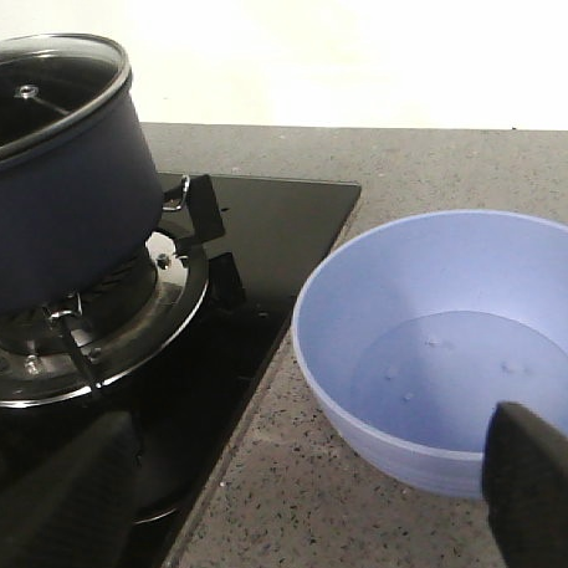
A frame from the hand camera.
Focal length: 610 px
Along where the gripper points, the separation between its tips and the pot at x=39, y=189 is 18.3 centimeters.
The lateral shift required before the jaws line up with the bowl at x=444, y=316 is 7.3 centimeters right.
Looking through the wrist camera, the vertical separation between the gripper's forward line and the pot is 1.3 centimeters up.
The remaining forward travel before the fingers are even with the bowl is 20.8 centimeters.
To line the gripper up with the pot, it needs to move 12.5 centimeters left.
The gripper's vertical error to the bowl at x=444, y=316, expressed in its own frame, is 6.3 centimeters down.
